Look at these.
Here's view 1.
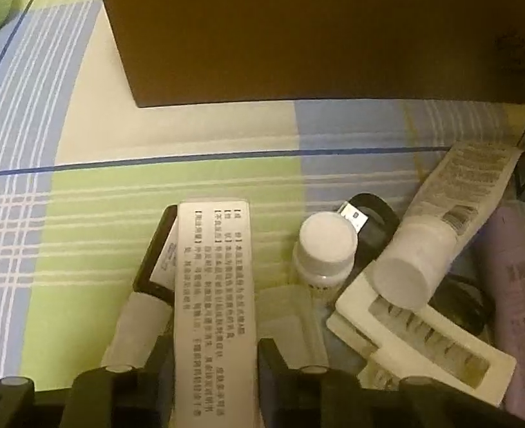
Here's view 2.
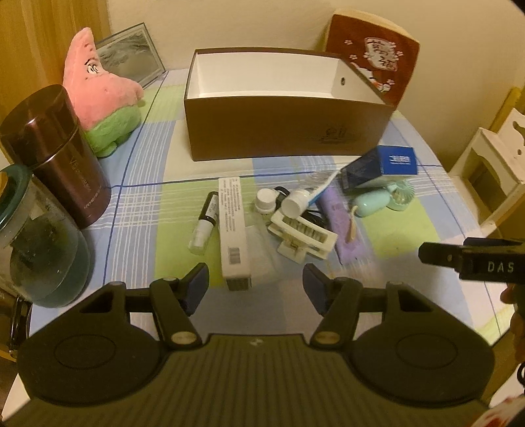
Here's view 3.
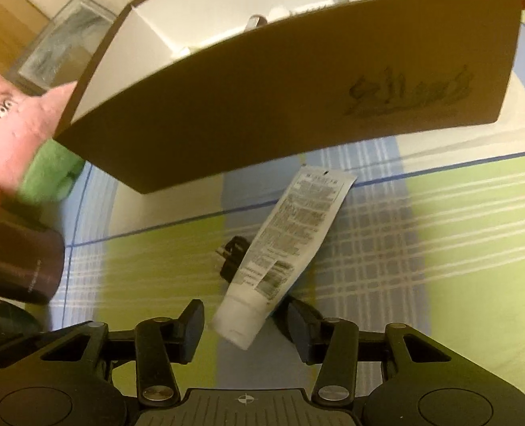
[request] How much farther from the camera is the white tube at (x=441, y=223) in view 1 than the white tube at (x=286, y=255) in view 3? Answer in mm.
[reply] 26 mm
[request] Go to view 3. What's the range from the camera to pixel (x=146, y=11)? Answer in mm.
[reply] 308 mm
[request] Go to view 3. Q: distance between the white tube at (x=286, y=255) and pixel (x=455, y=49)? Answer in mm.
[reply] 162 mm
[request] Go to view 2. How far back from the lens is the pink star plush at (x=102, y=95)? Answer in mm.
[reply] 311 mm
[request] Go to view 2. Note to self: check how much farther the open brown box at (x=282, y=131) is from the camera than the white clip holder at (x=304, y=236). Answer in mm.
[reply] 73 mm
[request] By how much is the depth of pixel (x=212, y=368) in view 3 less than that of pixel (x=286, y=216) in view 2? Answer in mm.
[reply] 112 mm
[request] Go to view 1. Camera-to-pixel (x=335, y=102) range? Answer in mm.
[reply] 292 mm
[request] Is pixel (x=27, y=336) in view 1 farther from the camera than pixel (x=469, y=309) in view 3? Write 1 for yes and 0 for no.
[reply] 1
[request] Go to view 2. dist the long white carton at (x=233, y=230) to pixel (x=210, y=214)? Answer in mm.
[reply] 79 mm
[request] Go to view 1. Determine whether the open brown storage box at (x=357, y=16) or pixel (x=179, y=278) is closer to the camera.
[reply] pixel (x=179, y=278)
